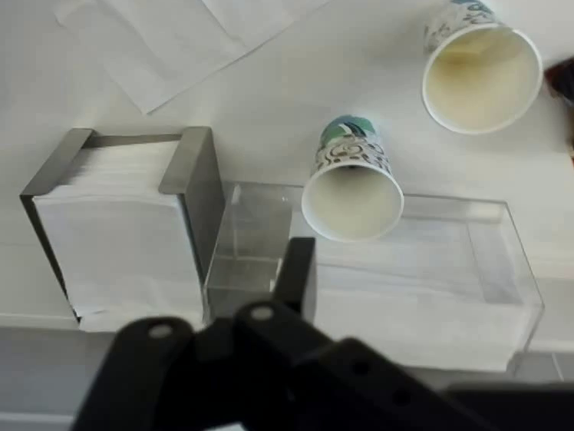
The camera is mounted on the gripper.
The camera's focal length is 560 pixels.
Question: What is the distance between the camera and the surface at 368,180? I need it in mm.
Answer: The surface at 368,180 sits about 530 millimeters away.

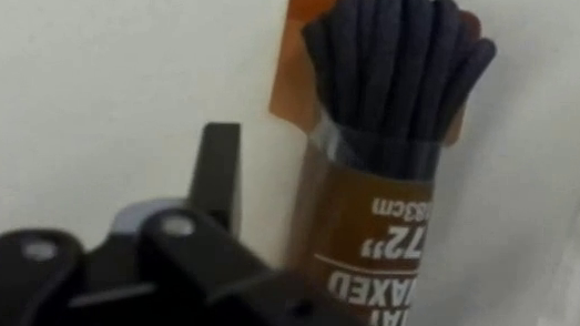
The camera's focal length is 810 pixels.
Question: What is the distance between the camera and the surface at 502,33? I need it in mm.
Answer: The surface at 502,33 sits about 200 millimeters away.

